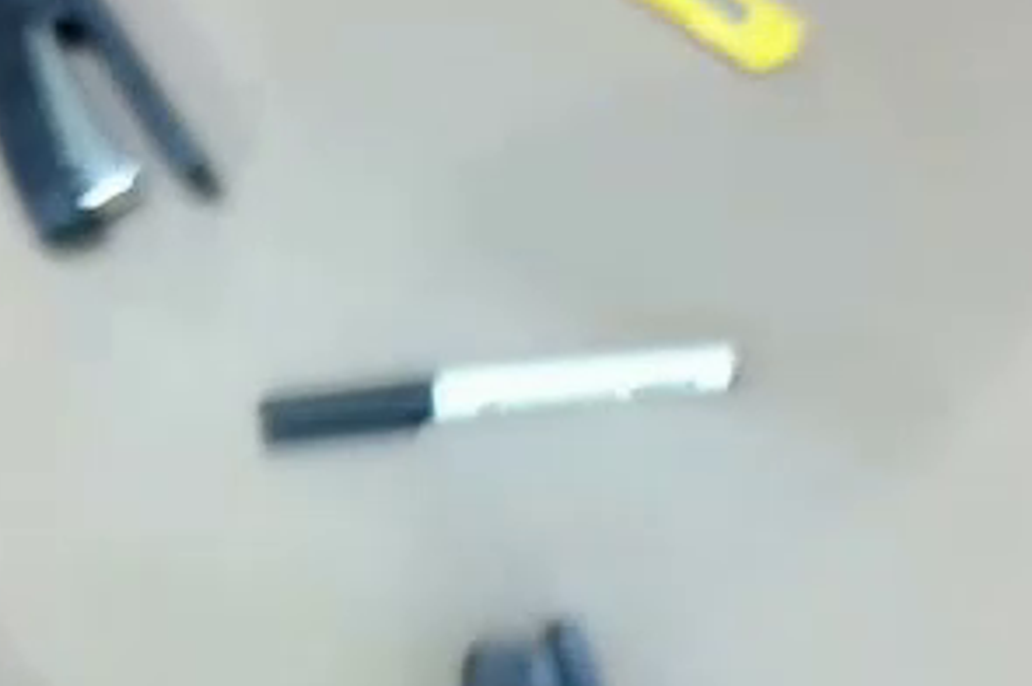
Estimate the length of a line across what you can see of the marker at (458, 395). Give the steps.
Physical size ≈ 13.6 cm
Edges: (260, 420), (736, 362)
Size in the image = sqrt((736 - 260)^2 + (420 - 362)^2) = 480 px
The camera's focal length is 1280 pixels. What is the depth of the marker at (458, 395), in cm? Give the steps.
Depth = focal length * physical size / size in the image = 1280 * 13.6 / 480 = 36.3 cm
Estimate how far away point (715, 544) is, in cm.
36.0
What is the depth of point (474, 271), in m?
0.368
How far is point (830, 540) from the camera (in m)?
0.360
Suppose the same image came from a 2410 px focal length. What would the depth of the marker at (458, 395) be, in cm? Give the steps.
Depth = focal length * physical size / size in the image = 2410 * 13.6 / 480 = 68.3 cm
